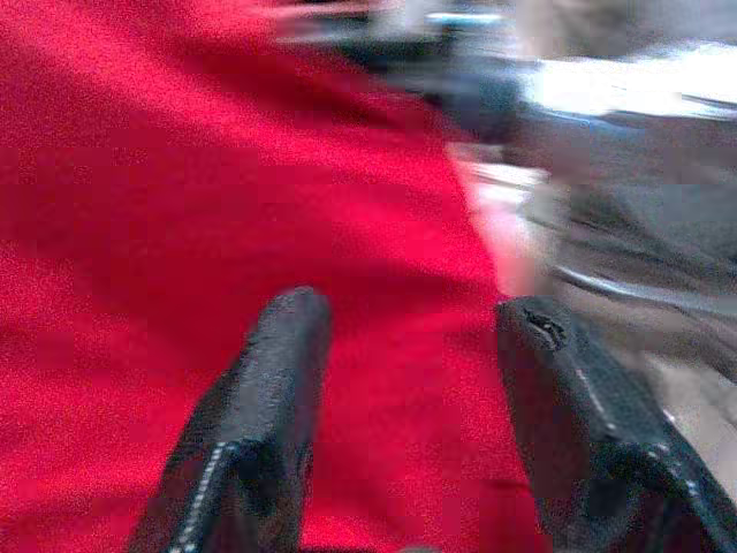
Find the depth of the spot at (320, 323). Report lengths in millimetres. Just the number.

90

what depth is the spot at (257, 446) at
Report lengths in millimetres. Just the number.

59

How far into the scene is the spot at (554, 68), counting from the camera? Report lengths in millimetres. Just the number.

217

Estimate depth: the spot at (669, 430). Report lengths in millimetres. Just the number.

61

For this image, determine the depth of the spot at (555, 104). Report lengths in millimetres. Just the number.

216

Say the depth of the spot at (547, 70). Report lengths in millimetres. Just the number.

216

